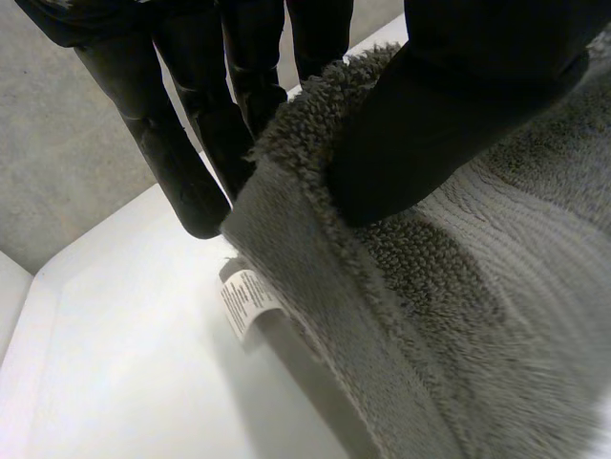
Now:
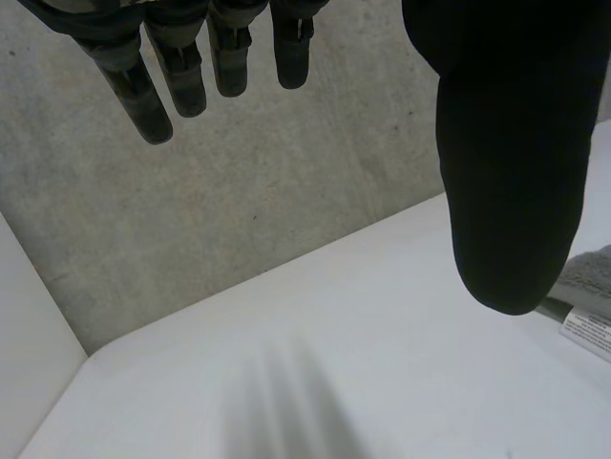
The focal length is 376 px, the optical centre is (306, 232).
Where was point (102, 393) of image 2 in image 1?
[67, 297]
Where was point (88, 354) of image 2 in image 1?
[33, 273]
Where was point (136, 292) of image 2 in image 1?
[65, 196]
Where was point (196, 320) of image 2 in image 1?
[144, 210]
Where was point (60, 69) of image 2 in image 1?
out of view
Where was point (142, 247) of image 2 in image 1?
[55, 143]
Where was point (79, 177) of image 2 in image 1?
out of view
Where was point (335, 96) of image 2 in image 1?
out of view
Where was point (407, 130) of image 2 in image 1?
out of view
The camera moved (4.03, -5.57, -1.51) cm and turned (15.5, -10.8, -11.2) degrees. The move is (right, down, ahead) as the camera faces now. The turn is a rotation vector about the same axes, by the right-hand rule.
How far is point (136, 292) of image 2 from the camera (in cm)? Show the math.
In image 1: (65, 196)
Lens distortion: small
With the camera's turn undone = (65, 196) rotated by (-15.5, 10.8, 11.2) degrees = (156, 261)
Shift in y = 261 - 292 = -31 px
Pixels from centre = 261 - 232 = 29 px
Depth = (focal length * move down - pixels from centre * move ahead) / shift = (376 * (-5.57) - 29 * (-1.51)) / (-31) = (-2094.32 - (-43.79)) / (-31) = -2050.53 / (-31) = 66.1 cm
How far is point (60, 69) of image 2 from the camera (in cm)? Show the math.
In image 1: out of view, so can't triangulate
Estimated depth ≈ 57.1 cm
